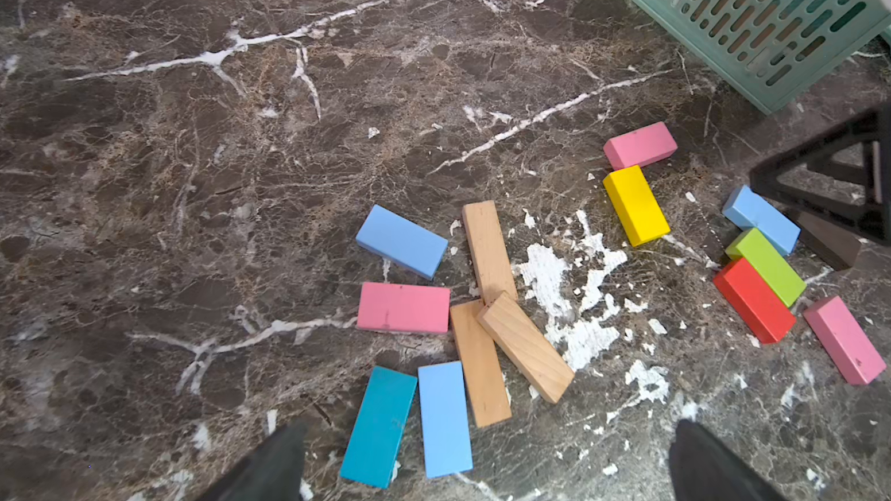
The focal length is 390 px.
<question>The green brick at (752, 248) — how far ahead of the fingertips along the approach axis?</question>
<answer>The green brick at (752, 248): 21.7 cm.</answer>
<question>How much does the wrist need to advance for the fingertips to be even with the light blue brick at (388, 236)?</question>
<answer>18.3 cm or so.</answer>
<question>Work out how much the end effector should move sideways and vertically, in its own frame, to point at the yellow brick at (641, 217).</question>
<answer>To center the yellow brick at (641, 217) on the tool axis, the gripper moves 12.5 cm right and 5.0 cm down.</answer>
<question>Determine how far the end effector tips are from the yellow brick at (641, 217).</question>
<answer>roughly 25.8 cm</answer>
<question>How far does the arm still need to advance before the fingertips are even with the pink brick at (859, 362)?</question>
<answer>16.5 cm ahead.</answer>
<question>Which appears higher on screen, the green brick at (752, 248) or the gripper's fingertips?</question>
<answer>In the image, the green brick at (752, 248) appears higher than the gripper's fingertips.</answer>
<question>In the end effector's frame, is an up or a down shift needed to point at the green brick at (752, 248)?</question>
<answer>For pointing at the green brick at (752, 248), the required vertical shift in the tool frame is down.</answer>
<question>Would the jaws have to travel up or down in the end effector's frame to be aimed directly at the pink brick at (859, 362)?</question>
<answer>In the gripper's own frame, pointing straight at the pink brick at (859, 362) requires the gripper to move down.</answer>
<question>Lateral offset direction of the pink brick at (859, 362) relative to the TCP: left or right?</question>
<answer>It's right for the pink brick at (859, 362).</answer>
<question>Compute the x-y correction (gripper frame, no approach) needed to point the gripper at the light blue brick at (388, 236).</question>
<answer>The gripper should go 7.3 cm left and 4.5 cm down.</answer>
